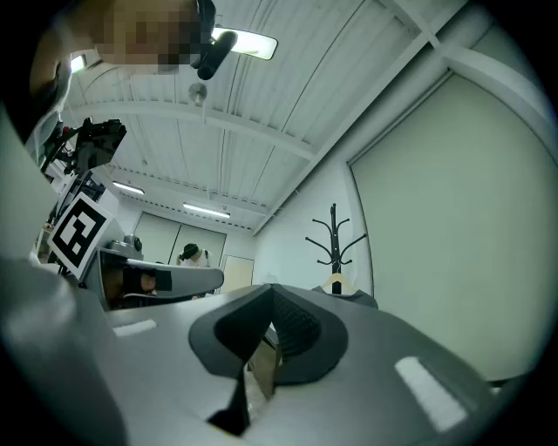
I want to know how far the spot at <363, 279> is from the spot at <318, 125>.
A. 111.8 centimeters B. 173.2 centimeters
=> B. 173.2 centimeters
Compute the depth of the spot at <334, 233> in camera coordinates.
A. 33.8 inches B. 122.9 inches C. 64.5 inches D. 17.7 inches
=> A. 33.8 inches
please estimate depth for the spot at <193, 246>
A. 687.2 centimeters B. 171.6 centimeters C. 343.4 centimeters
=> B. 171.6 centimeters
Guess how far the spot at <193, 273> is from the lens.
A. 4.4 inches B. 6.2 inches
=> A. 4.4 inches
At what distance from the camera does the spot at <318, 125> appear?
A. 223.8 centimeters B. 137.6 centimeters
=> B. 137.6 centimeters
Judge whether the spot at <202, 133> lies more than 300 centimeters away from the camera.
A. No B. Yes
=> A. No
